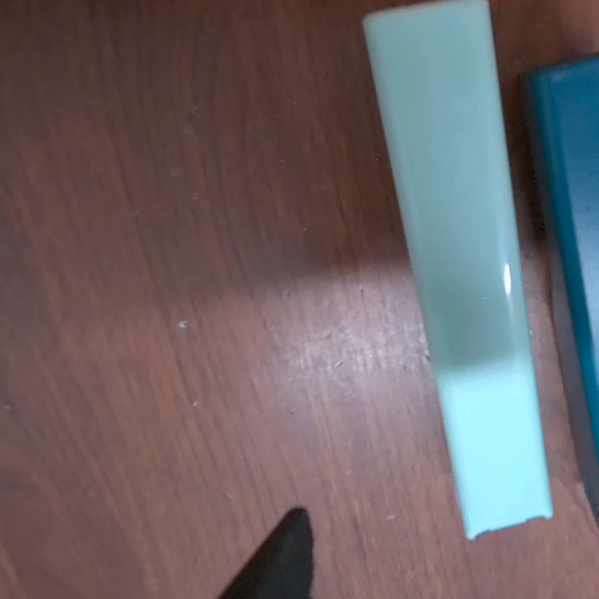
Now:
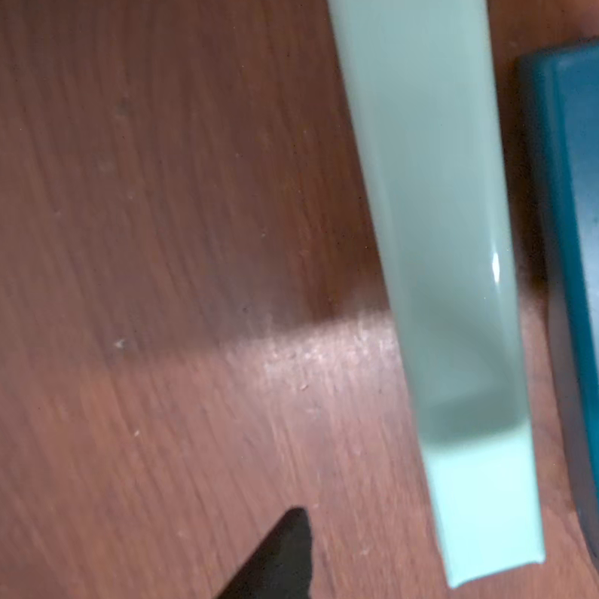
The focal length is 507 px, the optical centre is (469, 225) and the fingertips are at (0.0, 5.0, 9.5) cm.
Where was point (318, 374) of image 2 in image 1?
[351, 352]
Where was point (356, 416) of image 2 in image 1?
[383, 390]
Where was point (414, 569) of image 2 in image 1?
[435, 533]
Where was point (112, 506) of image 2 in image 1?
[173, 470]
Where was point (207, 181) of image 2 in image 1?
[258, 184]
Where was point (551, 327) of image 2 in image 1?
[555, 310]
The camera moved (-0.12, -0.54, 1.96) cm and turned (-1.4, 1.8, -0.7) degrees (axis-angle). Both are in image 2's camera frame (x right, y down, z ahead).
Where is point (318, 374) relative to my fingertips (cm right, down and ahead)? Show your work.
In image 1: (351, 352)
Lens distortion: small
Corrected for the turn = (351, 352) rotated by (1.4, -1.8, 0.7) degrees = (333, 338)
Parallax in y = 338 − 374 = -36 px
Pixels from centre = 338 − 225 = 113 px
Depth = (focal length × move down − pixels from centre × move ahead) / parallax = (507 × (-0.54) − 113 × 1.96) / (-36) = (-273.78 − 221.48) / (-36) = -495.26 / (-36) = 13.8 cm
Right of the camera ≈ -4.1 cm
Down from the camera ≈ 3.8 cm
Offset = (right, down, depth) − fingertips = (-4.1, 3.8, 13.8) − (0.0, 5.0, 9.5) = (-4.1, -1.2, 4.3) cm
Between the fingers? no
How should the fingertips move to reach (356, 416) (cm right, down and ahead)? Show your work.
In image 1: (383, 390)
Lens distortion: small
Corrected for the turn = (383, 390) rotated by (1.4, -1.8, 0.7) degrees = (365, 376)
Parallax in y = 376 − 416 = -40 px
Pixels from centre = 376 − 225 = 151 px
Depth = (focal length × move down − pixels from centre × move ahead) / parallax = (507 × (-0.54) − 151 × 1.96) / (-40) = (-273.78 − 295.96) / (-40) = -569.74 / (-40) = 14.2 cm
Right of the camera ≈ -3.2 cm
Down from the camera ≈ 5.0 cm
Offset = (right, down, depth) − fingertips = (-3.2, 5.0, 14.2) − (0.0, 5.0, 9.5) = (-3.2, 0.0, 4.7) cm
Between the fingers? no
